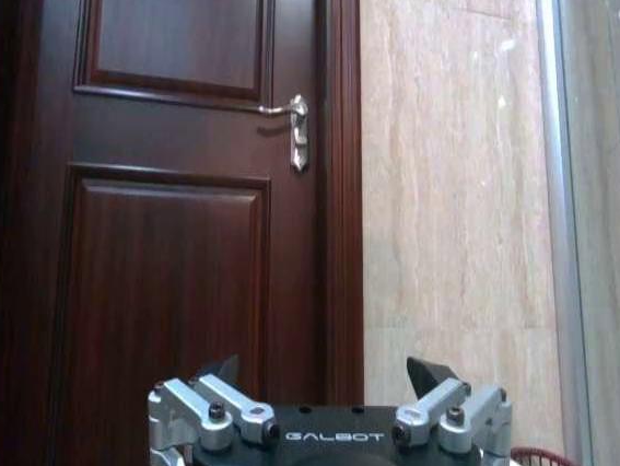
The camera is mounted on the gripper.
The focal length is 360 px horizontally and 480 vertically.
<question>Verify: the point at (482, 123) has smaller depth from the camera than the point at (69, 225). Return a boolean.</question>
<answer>False</answer>
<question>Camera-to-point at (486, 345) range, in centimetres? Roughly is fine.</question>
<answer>80 cm</answer>
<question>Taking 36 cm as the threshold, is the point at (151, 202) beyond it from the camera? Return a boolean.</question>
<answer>True</answer>
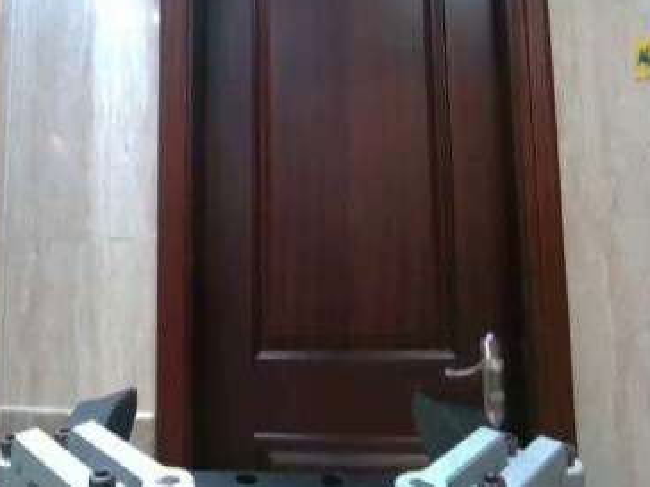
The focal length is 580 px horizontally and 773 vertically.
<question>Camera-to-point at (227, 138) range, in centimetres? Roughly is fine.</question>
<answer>134 cm</answer>
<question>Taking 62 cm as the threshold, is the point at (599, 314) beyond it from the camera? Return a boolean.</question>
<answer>True</answer>
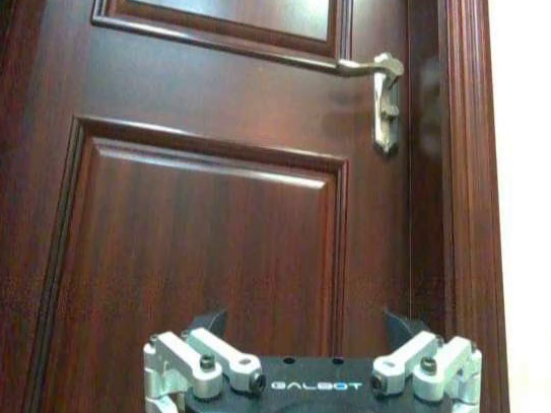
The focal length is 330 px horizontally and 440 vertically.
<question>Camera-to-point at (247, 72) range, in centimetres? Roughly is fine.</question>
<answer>59 cm</answer>
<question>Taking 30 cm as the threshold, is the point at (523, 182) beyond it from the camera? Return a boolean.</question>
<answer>True</answer>
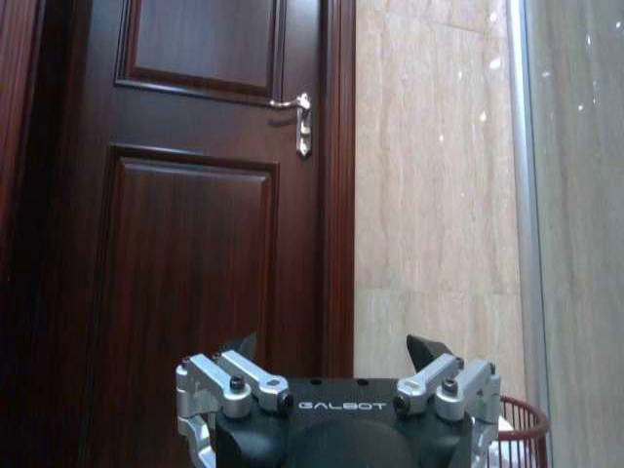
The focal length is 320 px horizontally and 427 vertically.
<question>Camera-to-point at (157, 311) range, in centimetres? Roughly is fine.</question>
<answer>81 cm</answer>
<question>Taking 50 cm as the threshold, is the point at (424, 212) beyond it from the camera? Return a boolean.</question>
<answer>True</answer>
